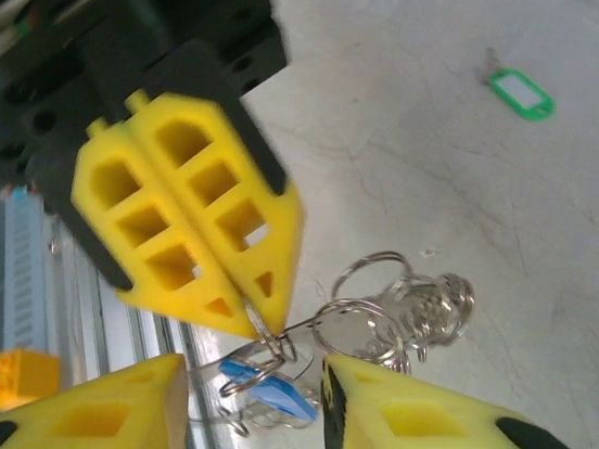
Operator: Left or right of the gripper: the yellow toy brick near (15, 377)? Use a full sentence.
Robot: To line up with the yellow toy brick near (15, 377), the gripper must shift left.
